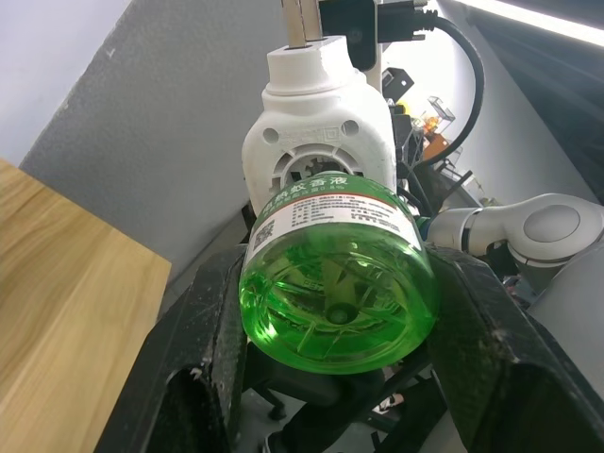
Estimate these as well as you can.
Query: The heater at (320, 124) closer than the green bottle at (339, 274)? Format: JSON
Result: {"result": false}
Query: The point at (362, 39) closer than the point at (284, 63)? Format: JSON
Result: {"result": false}
Query: The point at (577, 225) closer than the point at (481, 282)? Format: JSON
Result: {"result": false}
Query: The point at (387, 31) closer than the point at (547, 211)? Format: JSON
Result: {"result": true}
Query: From where this photo was taken, how far away is the point at (250, 243) (millimeters)? Format: JSON
Result: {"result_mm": 88}
Query: How far are the point at (547, 211) and the heater at (320, 124) from each other (millimeters)? Format: JSON
Result: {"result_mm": 249}
Query: How far apart are the point at (284, 63) and the green bottle at (339, 274) in real space, point to point (millimeters)? Format: JSON
Result: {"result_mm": 70}
